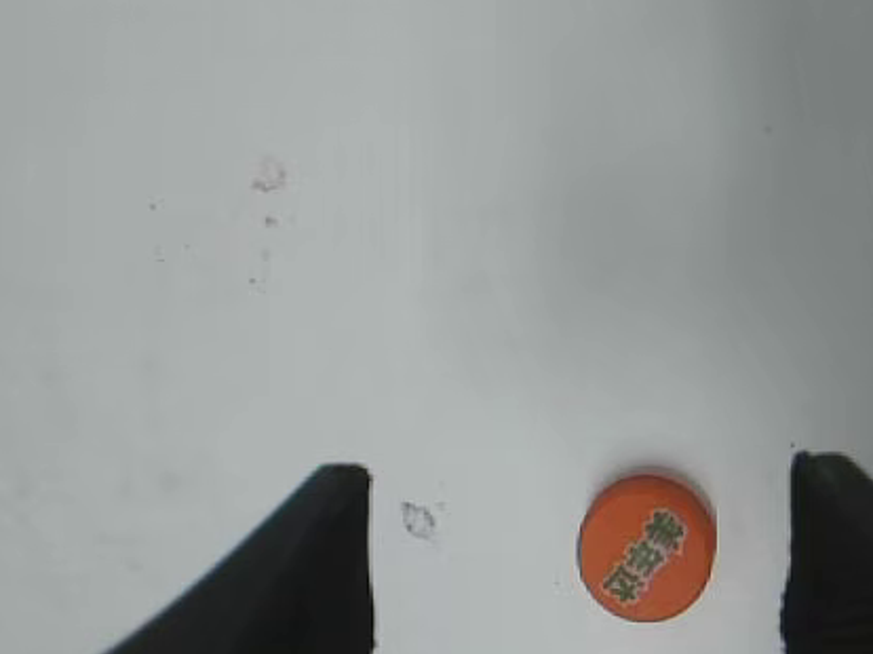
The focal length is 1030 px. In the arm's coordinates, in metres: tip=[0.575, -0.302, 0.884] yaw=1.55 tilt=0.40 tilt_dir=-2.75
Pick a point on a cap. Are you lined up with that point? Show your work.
Cap: pixel (644, 545)
Spot straight below the gripper: (651, 410)
Gap right in the picture ≈ -0.001 m
Gap up in the picture ≈ -0.027 m
Picture right, in the arm's axes = (cos(yaw), sin(yaw)) = (cos(1.55), sin(1.55)) = (0.021, 1.000)
Picture up, in the arm's axes = (-sin(yaw), cos(yaw)) = (-1.000, 0.021)
Move = gap right · picture right + gap up · picture up = -0.001 · (0.021, 1.000) + (-0.027) · (-1.000, 0.021) = (0.027, -0.002) m
Target = tip + move = (0.575, -0.302) + (0.027, -0.002) = (0.602, -0.304) m
Distance to move = √(0.027² + (-0.002)²) = 0.027 m
Lined up (within 0.02 m)? 0.027 ≥ 0.02, so no
